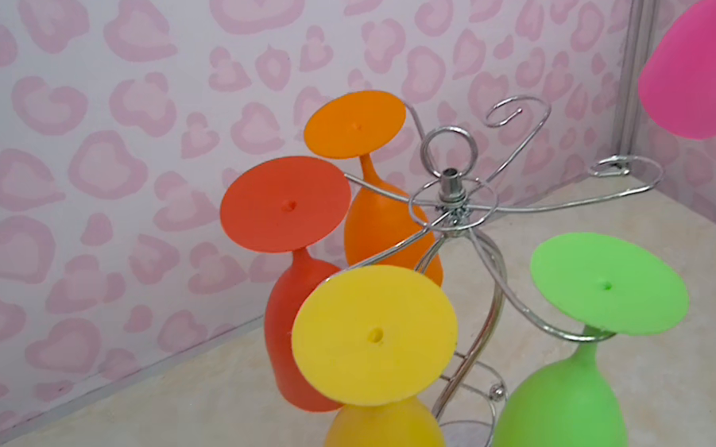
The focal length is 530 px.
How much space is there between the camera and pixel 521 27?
2.445ft

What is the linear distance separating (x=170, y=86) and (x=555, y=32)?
1.775 feet

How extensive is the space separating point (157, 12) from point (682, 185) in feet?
2.73

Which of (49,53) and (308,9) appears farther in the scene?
(308,9)

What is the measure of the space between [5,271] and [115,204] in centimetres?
12.1

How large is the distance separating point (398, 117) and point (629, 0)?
64.1cm

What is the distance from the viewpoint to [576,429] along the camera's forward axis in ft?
0.89

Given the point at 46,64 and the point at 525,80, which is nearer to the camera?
the point at 46,64

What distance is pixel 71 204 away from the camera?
0.61 m

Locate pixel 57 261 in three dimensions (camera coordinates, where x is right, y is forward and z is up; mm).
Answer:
(-317, 634, -38)

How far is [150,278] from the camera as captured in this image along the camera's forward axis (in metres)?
0.69

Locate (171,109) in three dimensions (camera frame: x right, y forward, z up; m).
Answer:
(-0.195, 0.612, 0.116)

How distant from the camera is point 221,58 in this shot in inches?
23.98

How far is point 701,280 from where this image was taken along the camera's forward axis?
67.0 centimetres

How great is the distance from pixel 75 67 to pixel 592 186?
29.59 inches

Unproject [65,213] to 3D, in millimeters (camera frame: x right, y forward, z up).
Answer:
(-300, 615, 10)

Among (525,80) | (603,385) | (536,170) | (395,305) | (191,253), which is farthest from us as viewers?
(536,170)

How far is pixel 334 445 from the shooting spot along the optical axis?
300mm

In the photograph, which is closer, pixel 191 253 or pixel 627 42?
pixel 191 253

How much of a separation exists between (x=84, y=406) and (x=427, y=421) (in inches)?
20.51

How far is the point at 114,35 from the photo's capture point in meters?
0.56

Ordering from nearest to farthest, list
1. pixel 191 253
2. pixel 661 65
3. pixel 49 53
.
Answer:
1. pixel 661 65
2. pixel 49 53
3. pixel 191 253

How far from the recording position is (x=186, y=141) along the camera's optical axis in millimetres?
633
